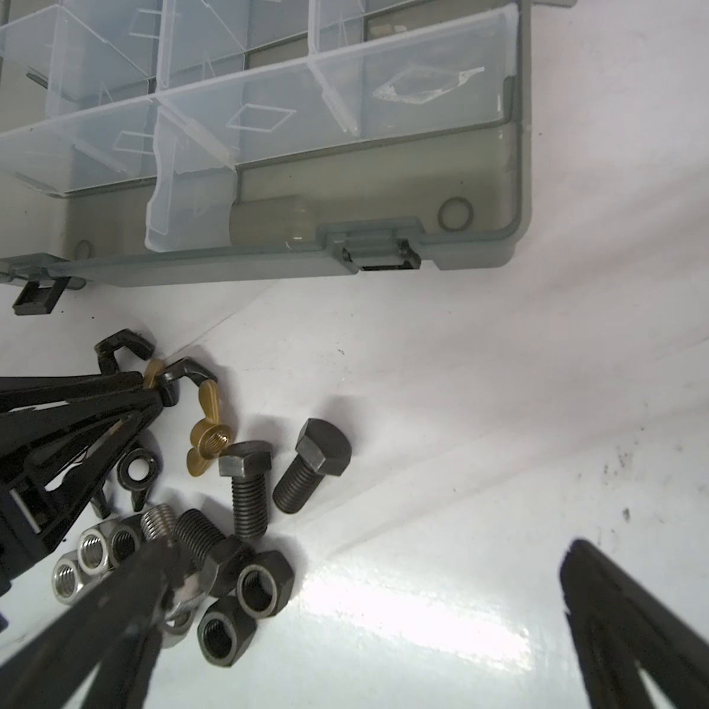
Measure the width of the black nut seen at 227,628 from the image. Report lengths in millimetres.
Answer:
Just about 27 millimetres.
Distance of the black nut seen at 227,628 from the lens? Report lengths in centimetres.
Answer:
It's 19.5 centimetres away.
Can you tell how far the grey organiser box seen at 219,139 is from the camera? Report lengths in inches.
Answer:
It's roughly 7.8 inches from the lens.
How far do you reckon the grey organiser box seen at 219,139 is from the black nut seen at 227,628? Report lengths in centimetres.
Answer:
About 22.6 centimetres, straight-line.
